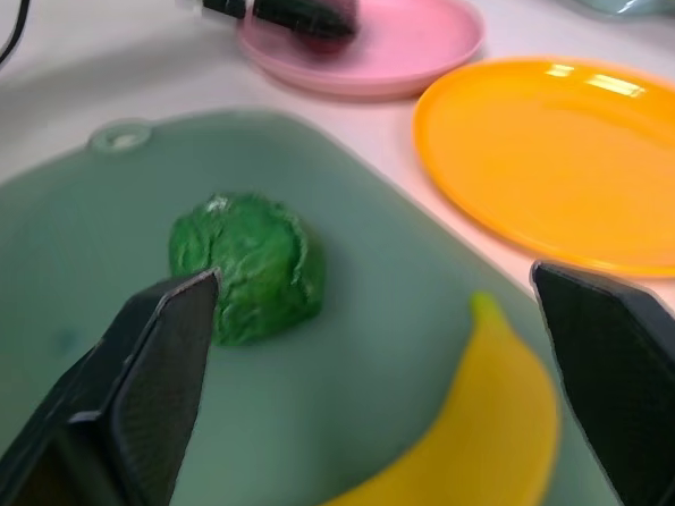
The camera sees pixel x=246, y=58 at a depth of 0.36 meters.
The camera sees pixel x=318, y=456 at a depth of 0.15 meters.
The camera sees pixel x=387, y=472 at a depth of 0.14 meters.
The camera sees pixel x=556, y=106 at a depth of 0.31 meters.
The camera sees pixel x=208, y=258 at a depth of 0.16 meters.
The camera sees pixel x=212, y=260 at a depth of 0.16 meters.
